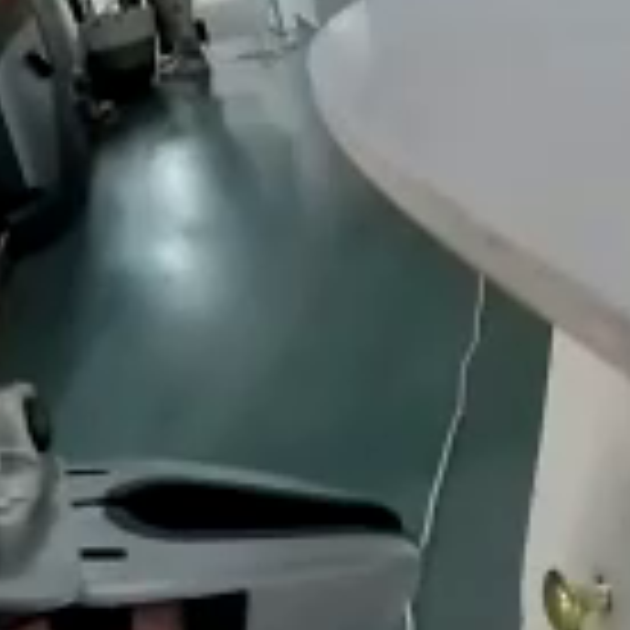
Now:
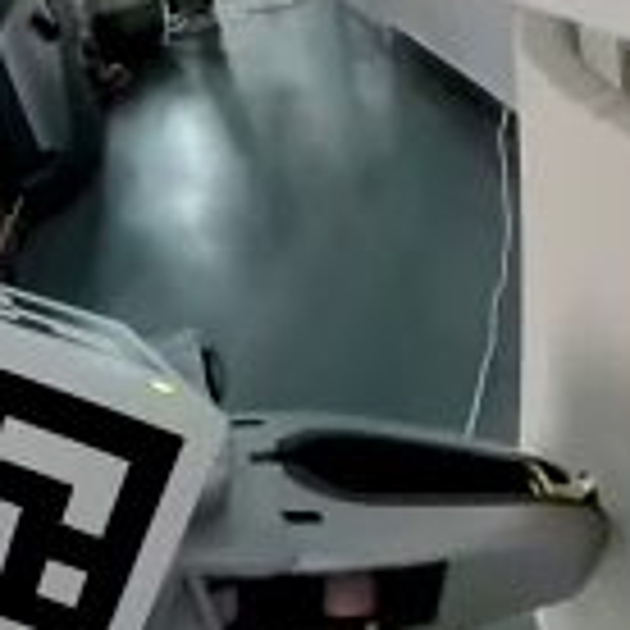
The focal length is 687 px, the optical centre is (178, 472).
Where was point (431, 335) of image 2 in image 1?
[401, 391]
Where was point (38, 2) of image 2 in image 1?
[34, 39]
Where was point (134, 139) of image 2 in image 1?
[121, 178]
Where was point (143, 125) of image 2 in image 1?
[131, 165]
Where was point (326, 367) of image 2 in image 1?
[294, 418]
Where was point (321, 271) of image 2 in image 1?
[298, 323]
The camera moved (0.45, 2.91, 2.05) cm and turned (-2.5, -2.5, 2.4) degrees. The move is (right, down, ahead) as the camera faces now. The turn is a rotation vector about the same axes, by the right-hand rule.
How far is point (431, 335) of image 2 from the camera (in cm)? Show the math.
Same point in image 1: (401, 391)
Lens distortion: too large to triangulate
Estimated depth ≈ 121.5 cm
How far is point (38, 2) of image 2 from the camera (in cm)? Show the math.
Same point in image 1: (34, 39)
Lens distortion: too large to triangulate
Estimated depth ≈ 200.2 cm
